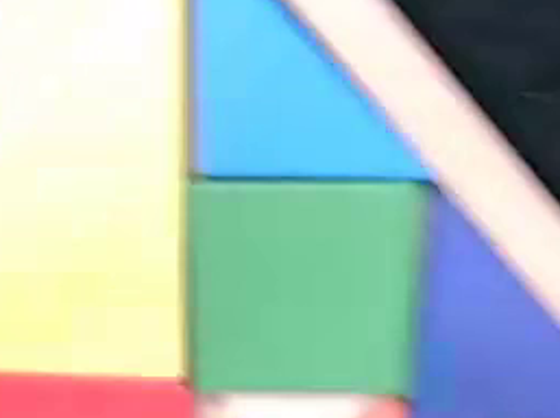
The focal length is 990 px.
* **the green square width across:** 1.4in
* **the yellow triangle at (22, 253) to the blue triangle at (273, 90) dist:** 1.9in
